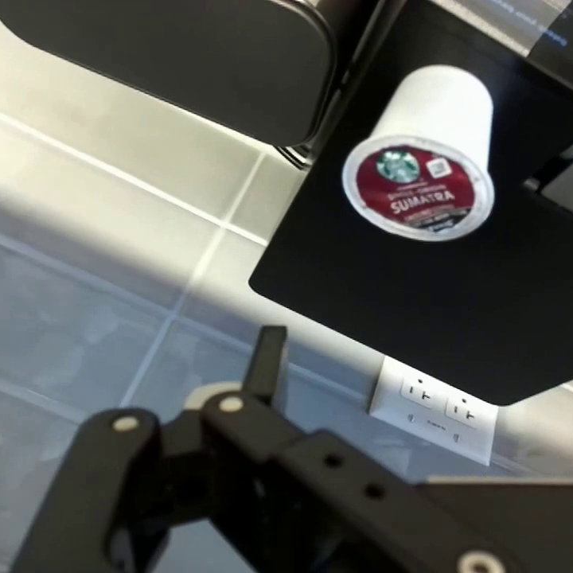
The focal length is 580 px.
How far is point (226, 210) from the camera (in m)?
0.547
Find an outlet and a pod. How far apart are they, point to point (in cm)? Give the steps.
Outlet: pixel (435, 411), depth ~ 53.1 cm
Pod: pixel (427, 151), depth ~ 18.3 cm
Gap in the image plane ~ 16.7 cm
Depth gap = 53.1 - 18.3 = 34.8 cm
Straight-line distance = sqrt(gap in the image plane**2 + depth gap**2) = sqrt(16.7**2 + 34.8**2) = 38.6 cm
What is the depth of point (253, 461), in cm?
9.7
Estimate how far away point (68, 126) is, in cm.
53.1
